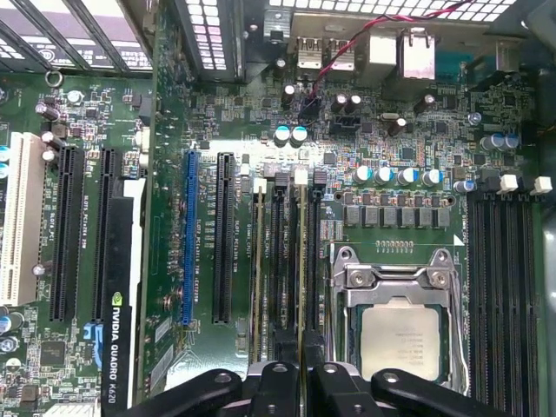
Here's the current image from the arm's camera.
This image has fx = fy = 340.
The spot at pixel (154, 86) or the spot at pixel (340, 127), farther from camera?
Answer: The spot at pixel (340, 127).
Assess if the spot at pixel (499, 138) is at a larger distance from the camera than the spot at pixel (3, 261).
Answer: Yes.
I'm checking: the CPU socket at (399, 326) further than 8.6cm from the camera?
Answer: Yes.
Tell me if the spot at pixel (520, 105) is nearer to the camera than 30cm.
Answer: Yes.
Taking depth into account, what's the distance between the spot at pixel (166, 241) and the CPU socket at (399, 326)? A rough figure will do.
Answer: 13cm.
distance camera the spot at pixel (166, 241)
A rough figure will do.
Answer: 14cm.
